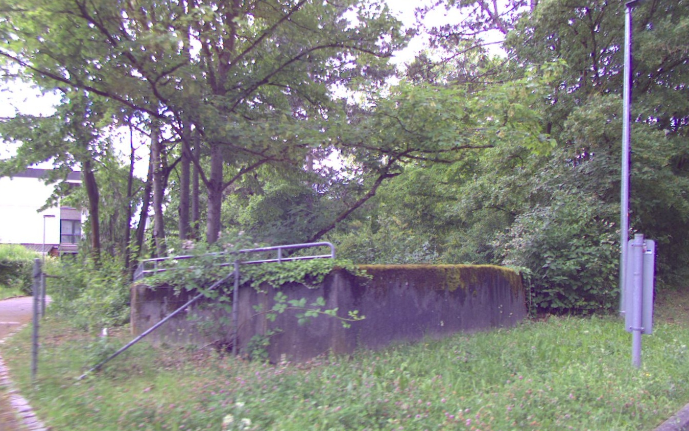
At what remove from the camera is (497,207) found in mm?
17289

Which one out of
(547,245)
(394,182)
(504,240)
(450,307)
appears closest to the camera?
(450,307)

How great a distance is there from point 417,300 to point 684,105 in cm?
1014

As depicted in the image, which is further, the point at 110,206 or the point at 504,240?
the point at 110,206

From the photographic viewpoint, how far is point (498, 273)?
8.58 m

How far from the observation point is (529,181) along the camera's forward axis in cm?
1388

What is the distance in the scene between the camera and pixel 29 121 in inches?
470

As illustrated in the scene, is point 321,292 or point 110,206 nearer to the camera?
point 321,292

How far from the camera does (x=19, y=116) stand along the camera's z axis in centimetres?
1160

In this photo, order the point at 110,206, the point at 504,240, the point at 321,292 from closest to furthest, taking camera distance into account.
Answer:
the point at 321,292, the point at 504,240, the point at 110,206

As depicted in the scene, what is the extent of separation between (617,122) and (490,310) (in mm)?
5804

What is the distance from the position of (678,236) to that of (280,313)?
46.5ft

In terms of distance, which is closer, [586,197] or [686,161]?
[586,197]

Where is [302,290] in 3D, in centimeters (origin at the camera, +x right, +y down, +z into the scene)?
(-51, 86, 600)

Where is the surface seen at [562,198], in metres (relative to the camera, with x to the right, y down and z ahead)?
(4.62, -0.33, 11.64)

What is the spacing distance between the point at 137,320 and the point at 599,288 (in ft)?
28.5

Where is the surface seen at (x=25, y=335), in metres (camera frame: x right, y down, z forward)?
(-4.46, 1.61, 6.53)

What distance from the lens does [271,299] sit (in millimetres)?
6094

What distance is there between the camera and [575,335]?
7.73 m

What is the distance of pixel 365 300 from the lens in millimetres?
6166

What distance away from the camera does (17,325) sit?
7.58 metres

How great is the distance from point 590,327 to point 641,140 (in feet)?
15.3

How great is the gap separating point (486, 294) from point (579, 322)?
2263mm
